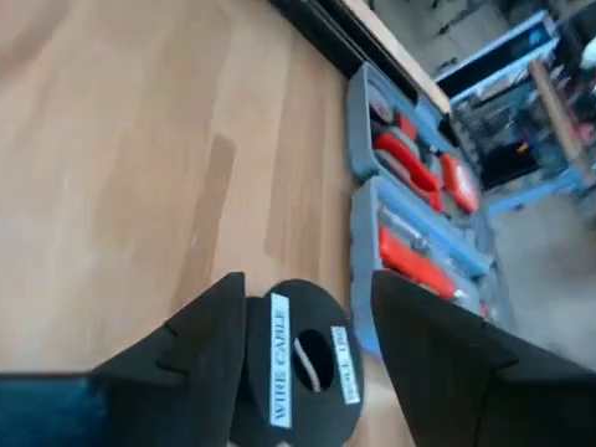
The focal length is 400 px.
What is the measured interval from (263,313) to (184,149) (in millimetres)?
96

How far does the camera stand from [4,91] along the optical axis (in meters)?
0.144

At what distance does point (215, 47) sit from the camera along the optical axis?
0.821ft

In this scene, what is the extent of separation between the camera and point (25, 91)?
150mm

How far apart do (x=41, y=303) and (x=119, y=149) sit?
0.074m

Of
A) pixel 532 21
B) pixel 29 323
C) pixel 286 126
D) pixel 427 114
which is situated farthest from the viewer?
pixel 532 21

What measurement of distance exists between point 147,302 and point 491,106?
3.600m

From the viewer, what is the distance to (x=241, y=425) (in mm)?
144

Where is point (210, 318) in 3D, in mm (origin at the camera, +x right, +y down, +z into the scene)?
(-16, 17, 73)

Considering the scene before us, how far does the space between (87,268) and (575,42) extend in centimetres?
403.5

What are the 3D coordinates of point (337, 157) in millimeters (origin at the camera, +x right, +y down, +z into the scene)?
(29, -51, 310)

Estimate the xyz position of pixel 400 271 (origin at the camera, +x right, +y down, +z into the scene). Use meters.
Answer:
(0.070, 0.033, 0.282)

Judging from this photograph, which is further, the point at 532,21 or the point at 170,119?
the point at 532,21

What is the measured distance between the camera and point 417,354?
8.1 centimetres

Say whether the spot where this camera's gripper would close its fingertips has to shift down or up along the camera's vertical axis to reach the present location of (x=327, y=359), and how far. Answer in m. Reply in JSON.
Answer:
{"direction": "down", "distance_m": 0.041}

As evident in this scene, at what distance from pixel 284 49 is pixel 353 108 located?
73 mm

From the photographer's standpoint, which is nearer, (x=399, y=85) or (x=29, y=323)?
(x=29, y=323)

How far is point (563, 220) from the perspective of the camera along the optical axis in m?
5.217

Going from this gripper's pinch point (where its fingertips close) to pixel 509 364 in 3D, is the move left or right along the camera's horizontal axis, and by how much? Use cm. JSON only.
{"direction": "right", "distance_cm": 2.8}

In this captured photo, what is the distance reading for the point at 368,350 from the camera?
0.807ft

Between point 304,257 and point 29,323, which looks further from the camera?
point 304,257

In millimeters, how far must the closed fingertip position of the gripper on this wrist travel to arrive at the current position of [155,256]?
85

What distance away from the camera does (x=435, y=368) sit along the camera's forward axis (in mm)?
75

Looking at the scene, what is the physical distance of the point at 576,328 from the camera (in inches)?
152.76

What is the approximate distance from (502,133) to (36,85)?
3.437 metres

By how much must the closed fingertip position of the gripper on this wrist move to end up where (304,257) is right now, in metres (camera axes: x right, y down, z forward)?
(0.001, 0.002, 0.129)

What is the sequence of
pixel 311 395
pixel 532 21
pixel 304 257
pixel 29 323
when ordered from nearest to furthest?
pixel 29 323 < pixel 311 395 < pixel 304 257 < pixel 532 21
